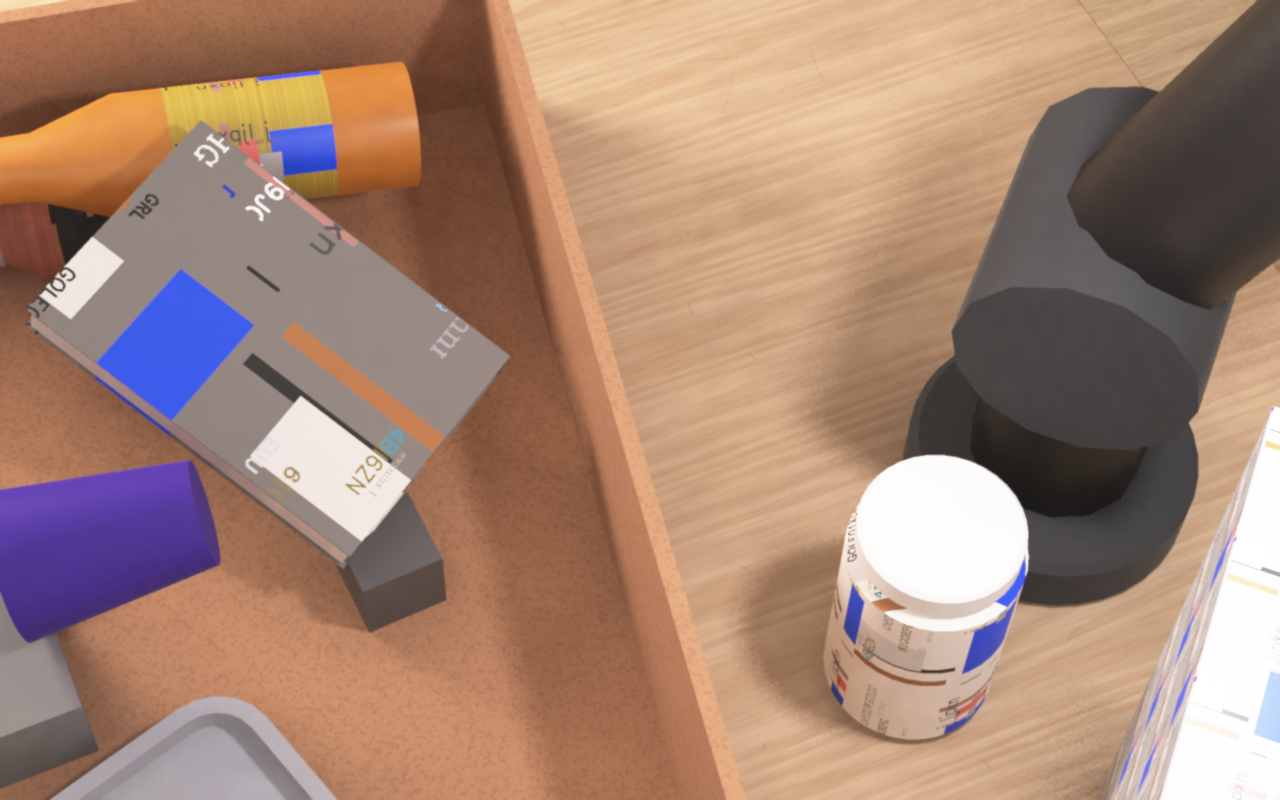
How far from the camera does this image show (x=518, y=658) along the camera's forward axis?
105.5 centimetres

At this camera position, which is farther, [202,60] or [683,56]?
[683,56]

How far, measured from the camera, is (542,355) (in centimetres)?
114.6

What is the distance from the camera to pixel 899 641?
96.4 cm

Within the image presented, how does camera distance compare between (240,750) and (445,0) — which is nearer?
(240,750)

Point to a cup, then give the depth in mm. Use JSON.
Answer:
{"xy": [100, 543], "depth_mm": 963}

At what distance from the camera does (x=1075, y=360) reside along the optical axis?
0.938 m

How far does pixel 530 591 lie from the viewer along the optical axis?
107.4 cm

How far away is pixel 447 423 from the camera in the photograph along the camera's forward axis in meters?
1.049

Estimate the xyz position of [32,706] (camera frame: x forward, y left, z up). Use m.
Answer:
(0.988, 0.255, -0.129)

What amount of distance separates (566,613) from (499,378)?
0.133m

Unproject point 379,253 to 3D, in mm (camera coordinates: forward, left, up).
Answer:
(1177, 130, 73)

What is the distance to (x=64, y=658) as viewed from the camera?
3.290ft

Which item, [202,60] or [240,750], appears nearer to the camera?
[240,750]

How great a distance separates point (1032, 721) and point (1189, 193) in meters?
0.285

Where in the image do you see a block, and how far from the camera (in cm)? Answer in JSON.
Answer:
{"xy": [395, 569], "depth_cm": 103.5}

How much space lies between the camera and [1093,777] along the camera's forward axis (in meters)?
1.033

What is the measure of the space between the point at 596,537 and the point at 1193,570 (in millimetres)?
277

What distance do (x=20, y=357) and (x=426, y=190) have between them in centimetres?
21.8
